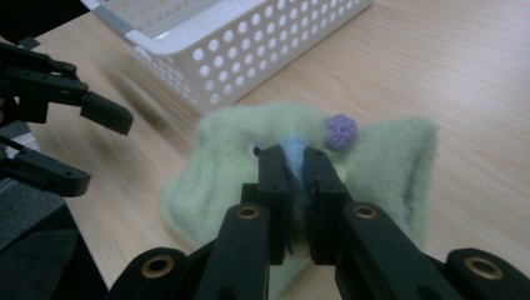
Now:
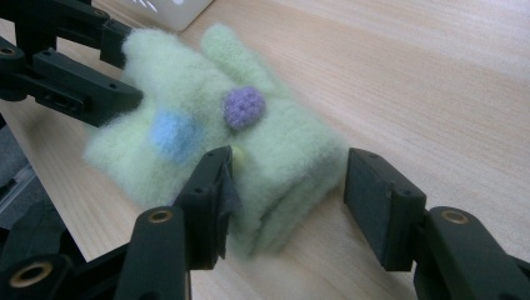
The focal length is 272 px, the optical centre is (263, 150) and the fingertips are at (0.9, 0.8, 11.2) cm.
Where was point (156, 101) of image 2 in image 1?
[216, 200]
